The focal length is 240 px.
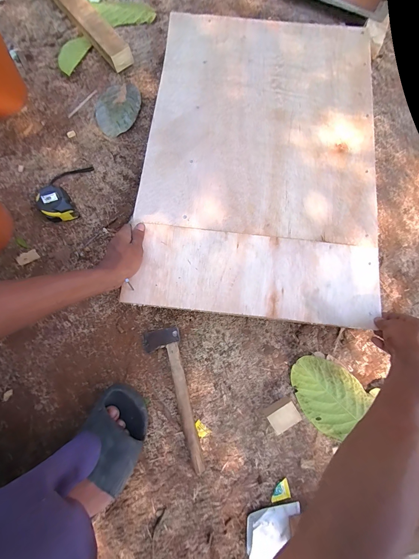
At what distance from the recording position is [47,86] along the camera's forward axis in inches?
24.81

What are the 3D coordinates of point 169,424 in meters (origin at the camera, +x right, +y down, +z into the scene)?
(-0.075, 0.274, 0.455)

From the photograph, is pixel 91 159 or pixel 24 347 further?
pixel 91 159

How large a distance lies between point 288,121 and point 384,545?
0.66 meters

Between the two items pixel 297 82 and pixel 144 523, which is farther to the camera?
pixel 297 82

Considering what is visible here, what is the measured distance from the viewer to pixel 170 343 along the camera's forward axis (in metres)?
0.48

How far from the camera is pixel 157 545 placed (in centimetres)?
41.4

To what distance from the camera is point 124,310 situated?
0.51 metres

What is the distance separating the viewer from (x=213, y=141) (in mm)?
536

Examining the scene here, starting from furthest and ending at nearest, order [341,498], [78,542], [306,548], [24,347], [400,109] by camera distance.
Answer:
[400,109]
[24,347]
[341,498]
[306,548]
[78,542]

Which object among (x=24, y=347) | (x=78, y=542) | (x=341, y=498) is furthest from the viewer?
(x=24, y=347)

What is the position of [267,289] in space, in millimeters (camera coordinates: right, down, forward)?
(110, 20, 458)

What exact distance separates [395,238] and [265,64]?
50.4 centimetres

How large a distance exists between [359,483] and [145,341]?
38.6cm

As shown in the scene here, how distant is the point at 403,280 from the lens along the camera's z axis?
0.53 metres

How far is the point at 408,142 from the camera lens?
609 mm

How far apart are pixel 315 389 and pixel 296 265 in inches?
9.56

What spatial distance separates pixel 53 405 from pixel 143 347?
19.3cm

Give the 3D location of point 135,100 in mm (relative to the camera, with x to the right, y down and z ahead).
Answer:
(-186, -448, 624)

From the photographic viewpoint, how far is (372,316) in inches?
17.85

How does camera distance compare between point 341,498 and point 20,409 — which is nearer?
point 341,498

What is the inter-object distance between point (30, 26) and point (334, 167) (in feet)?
2.85

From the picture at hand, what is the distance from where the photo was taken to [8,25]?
674 millimetres
